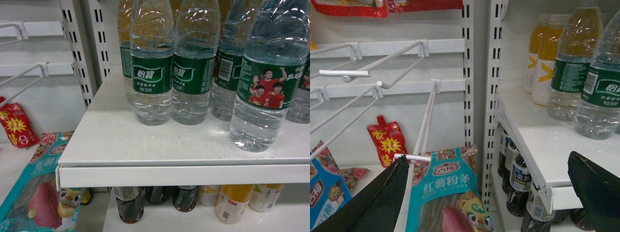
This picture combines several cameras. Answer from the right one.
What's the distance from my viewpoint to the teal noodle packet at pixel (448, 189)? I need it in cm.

47.5cm

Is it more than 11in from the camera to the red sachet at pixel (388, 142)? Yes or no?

yes

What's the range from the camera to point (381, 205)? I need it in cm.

7.3cm

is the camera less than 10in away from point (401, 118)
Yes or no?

no

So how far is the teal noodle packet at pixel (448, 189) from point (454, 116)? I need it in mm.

210mm

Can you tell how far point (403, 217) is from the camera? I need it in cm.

45.6cm

